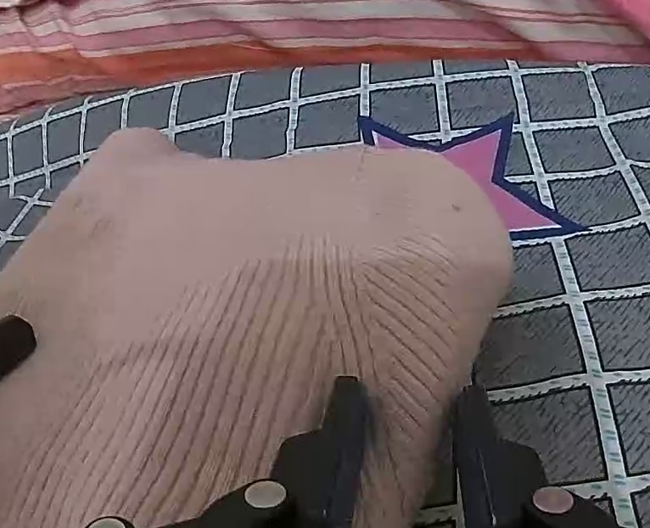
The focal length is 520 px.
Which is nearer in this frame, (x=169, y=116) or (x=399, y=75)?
(x=399, y=75)

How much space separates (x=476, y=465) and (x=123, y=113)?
335mm

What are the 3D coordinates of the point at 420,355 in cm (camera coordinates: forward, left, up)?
(12.4, -2.3, -2.2)

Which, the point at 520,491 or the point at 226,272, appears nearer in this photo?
the point at 520,491

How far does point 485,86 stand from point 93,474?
10.21 inches

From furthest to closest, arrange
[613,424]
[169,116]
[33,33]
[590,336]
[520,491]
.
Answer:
[33,33] > [169,116] > [590,336] > [613,424] > [520,491]

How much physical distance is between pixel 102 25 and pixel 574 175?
38.5cm

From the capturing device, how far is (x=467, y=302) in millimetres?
134

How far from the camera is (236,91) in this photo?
1.029ft

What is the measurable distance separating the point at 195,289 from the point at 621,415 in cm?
13.4

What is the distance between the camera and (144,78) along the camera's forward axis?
39.6 centimetres

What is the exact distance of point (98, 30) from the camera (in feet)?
1.275

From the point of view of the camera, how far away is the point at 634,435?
0.123 meters

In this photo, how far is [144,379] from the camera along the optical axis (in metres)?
0.134

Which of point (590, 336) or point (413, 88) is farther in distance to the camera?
point (413, 88)

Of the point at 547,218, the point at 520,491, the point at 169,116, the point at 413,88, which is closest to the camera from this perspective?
the point at 520,491

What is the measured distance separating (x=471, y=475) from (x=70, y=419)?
0.343 ft

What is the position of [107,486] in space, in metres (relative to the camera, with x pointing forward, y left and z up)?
(0.107, 0.053, -0.051)

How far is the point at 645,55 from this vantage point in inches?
9.96

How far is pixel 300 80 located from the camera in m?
0.302

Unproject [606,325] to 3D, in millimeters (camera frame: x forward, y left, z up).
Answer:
(159, -95, -21)

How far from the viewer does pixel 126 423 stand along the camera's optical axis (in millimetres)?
122

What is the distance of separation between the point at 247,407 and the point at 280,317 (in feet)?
0.096
